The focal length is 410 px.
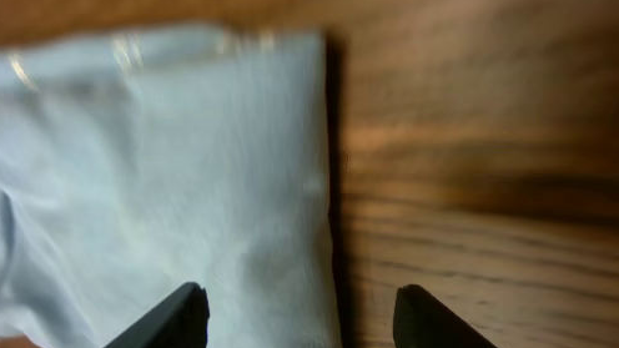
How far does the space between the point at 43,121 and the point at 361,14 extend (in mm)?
138

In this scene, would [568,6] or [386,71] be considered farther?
[386,71]

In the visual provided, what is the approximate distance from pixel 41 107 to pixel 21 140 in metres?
0.022

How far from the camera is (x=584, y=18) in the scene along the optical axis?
0.290ft

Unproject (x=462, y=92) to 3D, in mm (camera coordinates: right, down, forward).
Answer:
(40, -21, 105)

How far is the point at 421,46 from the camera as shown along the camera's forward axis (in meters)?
0.106

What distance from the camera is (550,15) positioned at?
91 mm

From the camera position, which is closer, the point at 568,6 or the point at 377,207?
the point at 568,6

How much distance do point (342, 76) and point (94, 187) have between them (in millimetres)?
117

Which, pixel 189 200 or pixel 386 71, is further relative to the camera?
pixel 189 200

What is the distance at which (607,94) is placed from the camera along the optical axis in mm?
91

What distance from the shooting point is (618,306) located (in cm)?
10.4

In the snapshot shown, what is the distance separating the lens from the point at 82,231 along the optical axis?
184 millimetres

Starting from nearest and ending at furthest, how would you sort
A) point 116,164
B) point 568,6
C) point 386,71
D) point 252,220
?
point 568,6, point 386,71, point 252,220, point 116,164

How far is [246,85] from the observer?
122 millimetres

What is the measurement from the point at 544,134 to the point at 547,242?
29mm

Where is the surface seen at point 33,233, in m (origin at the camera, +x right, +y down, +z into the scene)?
(-0.145, 0.031, 0.208)

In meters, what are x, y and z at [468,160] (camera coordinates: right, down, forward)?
(0.043, -0.004, 0.110)

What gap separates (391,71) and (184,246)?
10.0 cm

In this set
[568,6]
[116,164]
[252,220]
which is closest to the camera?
[568,6]

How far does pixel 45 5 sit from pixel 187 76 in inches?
3.89

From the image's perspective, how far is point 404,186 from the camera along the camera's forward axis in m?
0.121

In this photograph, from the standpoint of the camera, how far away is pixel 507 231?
111mm
